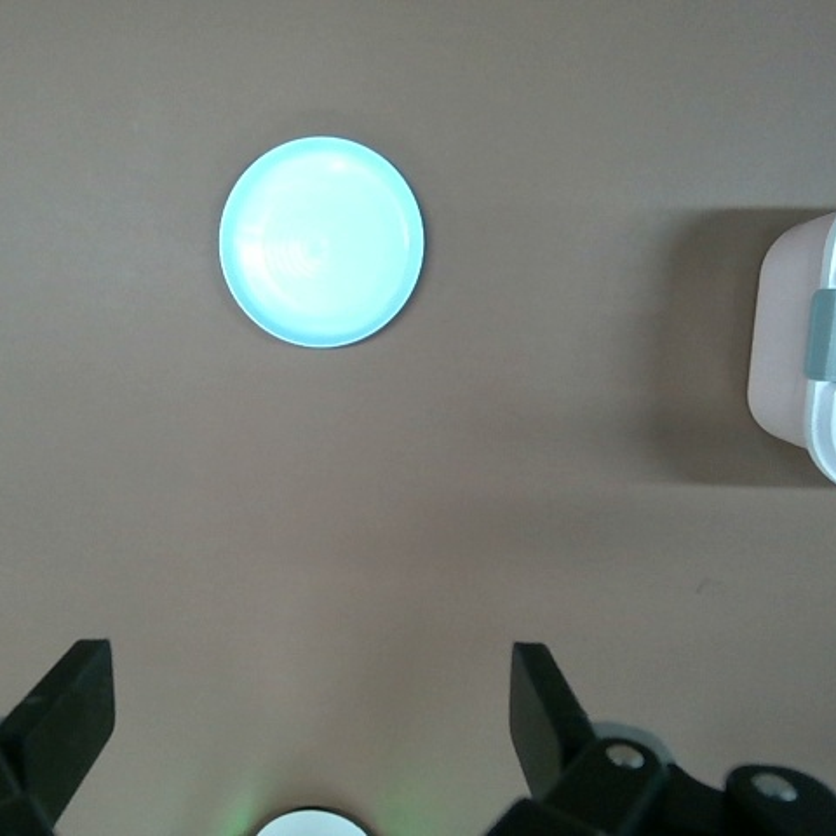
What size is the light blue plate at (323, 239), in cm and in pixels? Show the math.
Physical size: about 18.6 cm
Edges: (322, 138), (322, 347)
Apparent size = 347 - 138 = 209 px
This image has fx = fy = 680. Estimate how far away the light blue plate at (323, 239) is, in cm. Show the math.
Depth = focal length * physical size / apparent size = 680 * 18.6 / 209 = 60.5 cm
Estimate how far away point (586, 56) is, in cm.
59.4
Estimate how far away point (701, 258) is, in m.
0.617
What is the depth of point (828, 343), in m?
0.473
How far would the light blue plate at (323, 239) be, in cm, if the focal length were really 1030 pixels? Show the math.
Depth = focal length * physical size / apparent size = 1030 * 18.6 / 209 = 91.7 cm
